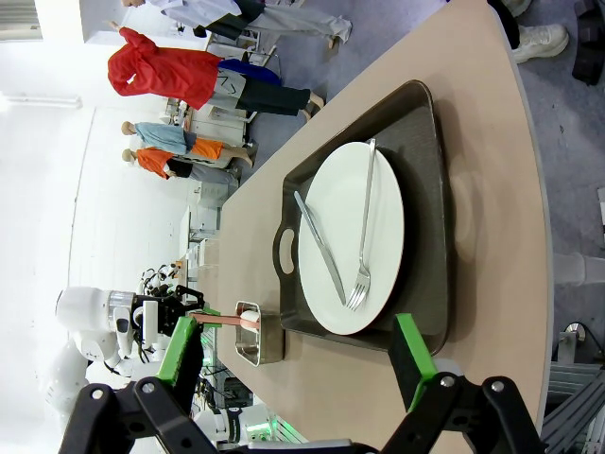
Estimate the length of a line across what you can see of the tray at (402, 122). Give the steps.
True size ≈ 29.7 cm
Edges: (360, 116), (365, 347)
Apparent size = √((365 − 360)² + (347 − 116)²) = 231 px
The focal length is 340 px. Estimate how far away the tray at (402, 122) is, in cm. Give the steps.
Distance from the camera = focal length × true size / apparent size = 340 × 29.7 / 231 = 43.7 cm
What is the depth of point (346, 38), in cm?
223.6
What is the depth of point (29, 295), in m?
3.214
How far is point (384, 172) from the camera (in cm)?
39.6
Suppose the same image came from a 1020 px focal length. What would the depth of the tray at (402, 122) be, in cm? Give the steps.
Distance from the camera = focal length × true size / apparent size = 1020 × 29.7 / 231 = 131.1 cm
